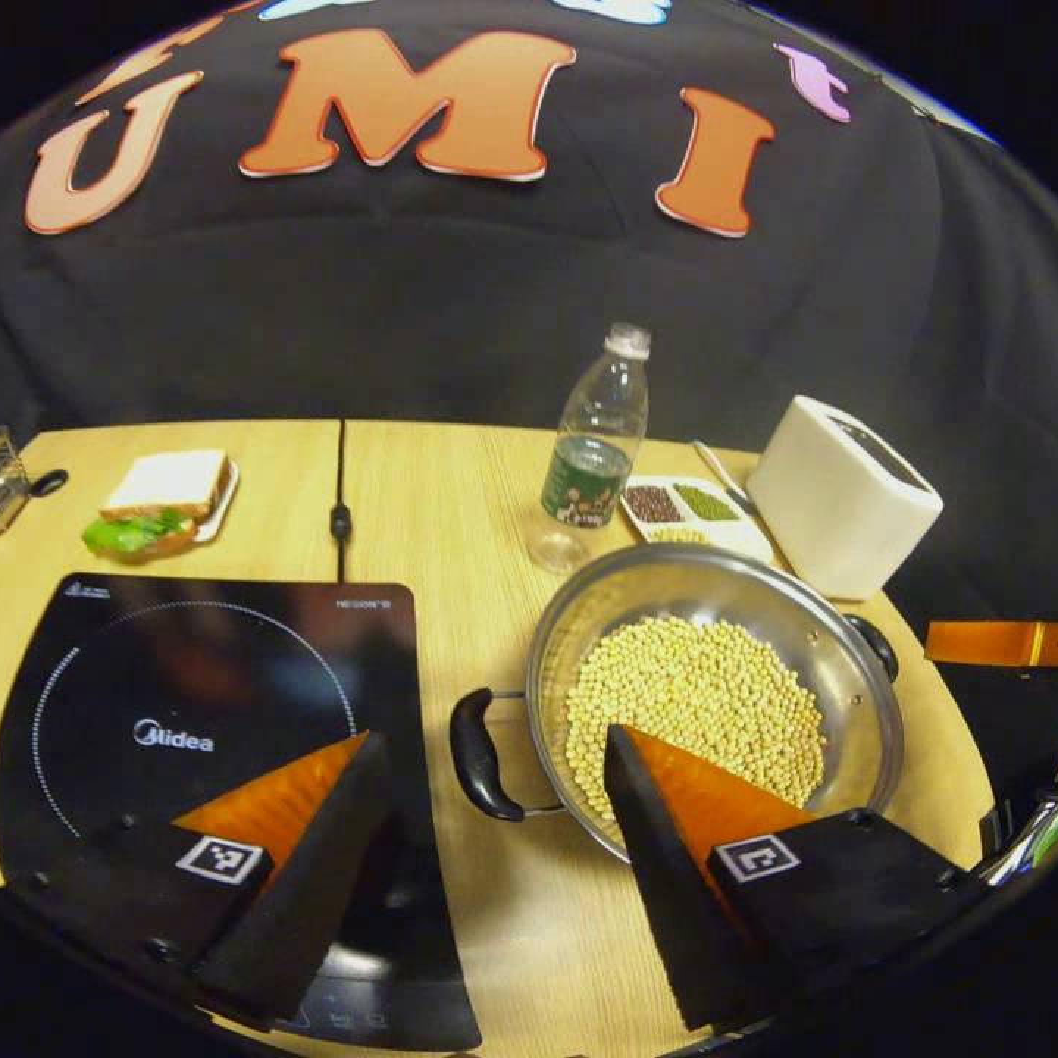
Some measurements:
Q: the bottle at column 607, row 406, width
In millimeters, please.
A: 62 millimeters or so.
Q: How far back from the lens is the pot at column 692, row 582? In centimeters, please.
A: The camera is 35.2 centimeters from the pot at column 692, row 582.
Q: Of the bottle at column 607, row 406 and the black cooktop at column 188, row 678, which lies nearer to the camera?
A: The black cooktop is the nearer one.
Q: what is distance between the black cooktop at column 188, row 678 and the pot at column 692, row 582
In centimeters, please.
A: Close to 36.8 centimeters.
